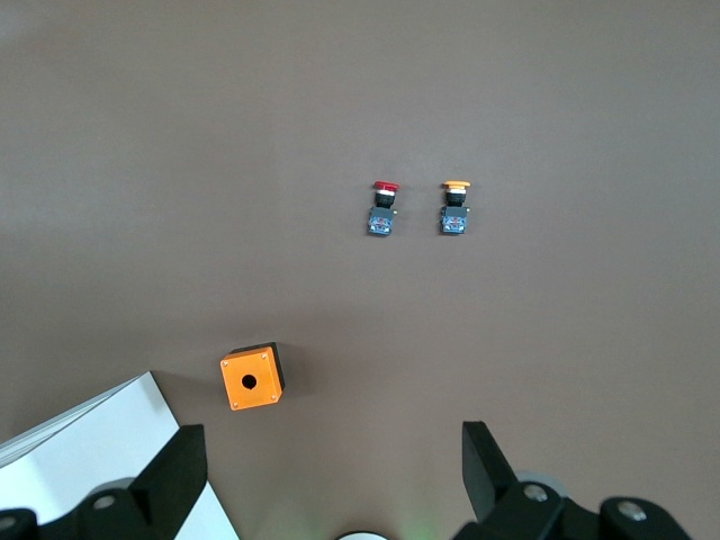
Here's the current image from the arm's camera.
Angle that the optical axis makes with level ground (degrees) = 85
